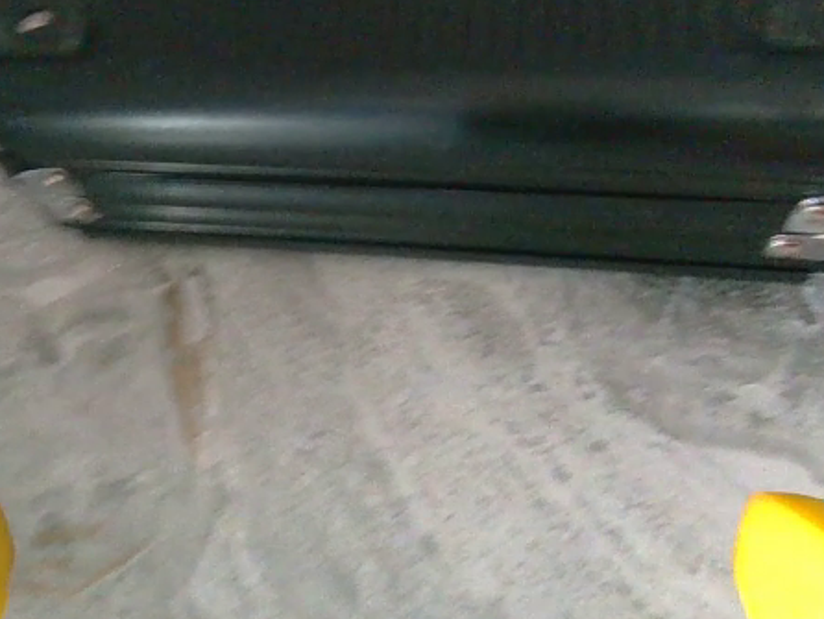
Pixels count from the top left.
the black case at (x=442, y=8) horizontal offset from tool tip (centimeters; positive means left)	-1.4
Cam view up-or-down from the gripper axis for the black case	up
